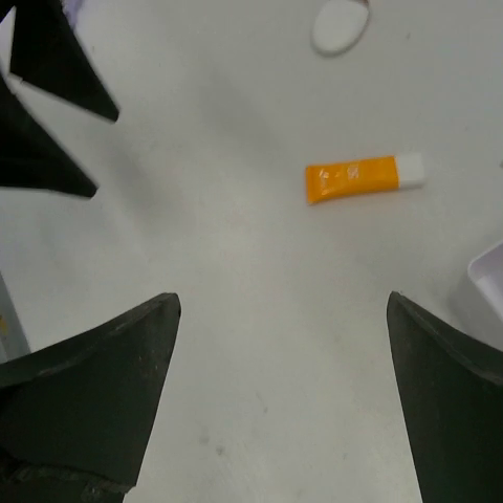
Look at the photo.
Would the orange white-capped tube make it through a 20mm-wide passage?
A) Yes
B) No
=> B
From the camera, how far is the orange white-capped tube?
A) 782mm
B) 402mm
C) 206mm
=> B
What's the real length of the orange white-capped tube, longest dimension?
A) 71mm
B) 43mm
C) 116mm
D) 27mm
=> C
